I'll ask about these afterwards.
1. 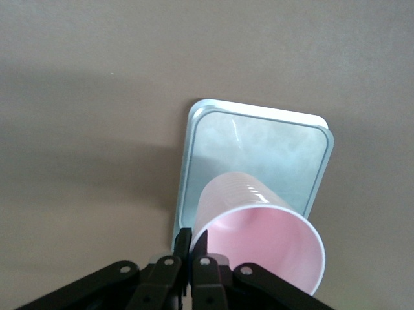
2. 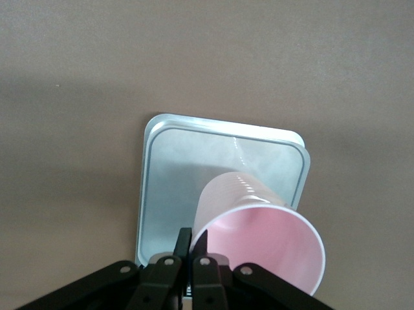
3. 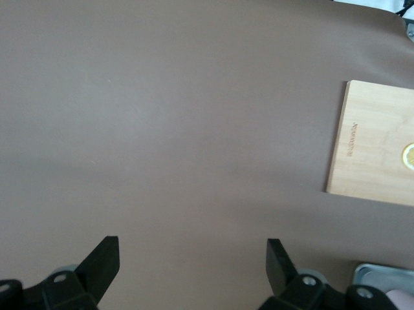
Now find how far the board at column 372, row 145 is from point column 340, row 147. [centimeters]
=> 6.8 cm.
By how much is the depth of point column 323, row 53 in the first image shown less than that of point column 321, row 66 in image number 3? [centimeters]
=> 27.2 cm.
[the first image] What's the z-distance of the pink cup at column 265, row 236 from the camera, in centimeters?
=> 20.1 cm.
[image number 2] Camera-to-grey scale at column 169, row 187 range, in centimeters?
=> 21.6 cm.
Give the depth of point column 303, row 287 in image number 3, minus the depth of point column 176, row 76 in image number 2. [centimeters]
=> -12.1 cm.
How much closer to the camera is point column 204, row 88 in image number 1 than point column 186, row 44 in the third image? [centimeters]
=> 26.1 cm.
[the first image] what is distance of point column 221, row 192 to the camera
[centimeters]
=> 16.9 cm.
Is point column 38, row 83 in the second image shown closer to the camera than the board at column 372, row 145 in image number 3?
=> Yes.
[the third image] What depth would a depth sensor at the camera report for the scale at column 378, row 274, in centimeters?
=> 51.8 cm.
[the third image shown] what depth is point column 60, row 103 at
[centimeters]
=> 52.5 cm.
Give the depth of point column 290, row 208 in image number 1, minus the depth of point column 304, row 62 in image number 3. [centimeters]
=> -38.5 cm.
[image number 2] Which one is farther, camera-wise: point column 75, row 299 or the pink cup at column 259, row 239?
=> The pink cup at column 259, row 239.
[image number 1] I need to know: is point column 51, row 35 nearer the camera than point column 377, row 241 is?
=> Yes.
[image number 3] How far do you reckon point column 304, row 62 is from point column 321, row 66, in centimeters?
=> 3.7 cm.
